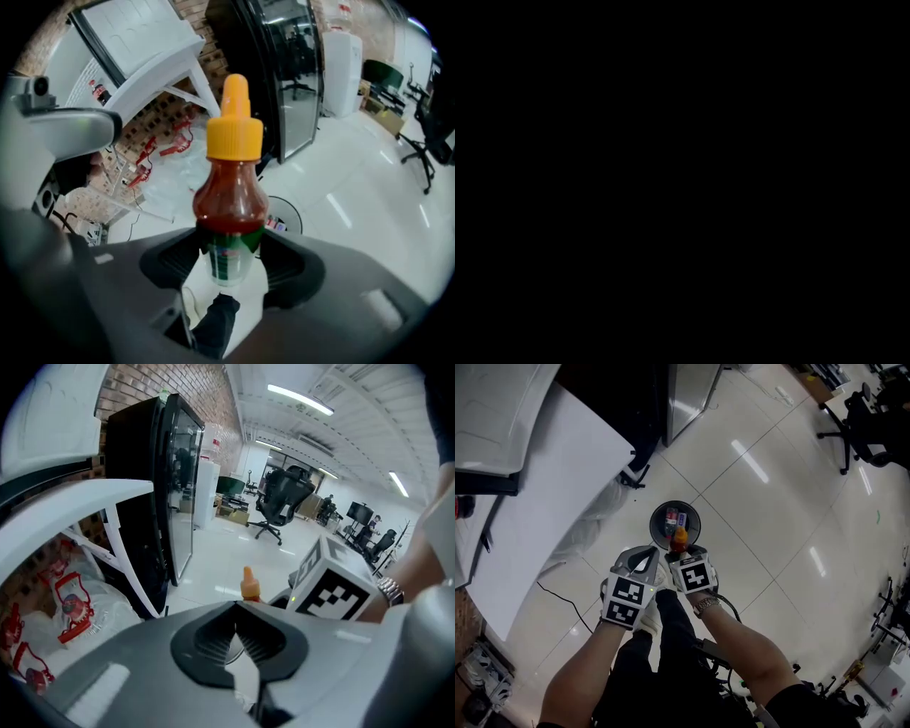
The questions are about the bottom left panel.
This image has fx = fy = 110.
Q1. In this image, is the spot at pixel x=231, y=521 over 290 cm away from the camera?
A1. no

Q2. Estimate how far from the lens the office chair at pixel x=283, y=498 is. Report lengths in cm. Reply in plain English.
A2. The range from the camera to the office chair at pixel x=283, y=498 is 124 cm.

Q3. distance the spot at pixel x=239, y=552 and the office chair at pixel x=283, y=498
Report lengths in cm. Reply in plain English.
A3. Measured point to point, the spot at pixel x=239, y=552 and the office chair at pixel x=283, y=498 are 86 cm apart.

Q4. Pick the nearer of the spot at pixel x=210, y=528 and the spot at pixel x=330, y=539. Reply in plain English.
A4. Between the spot at pixel x=210, y=528 and the spot at pixel x=330, y=539, the one more in the foreground is the spot at pixel x=330, y=539.

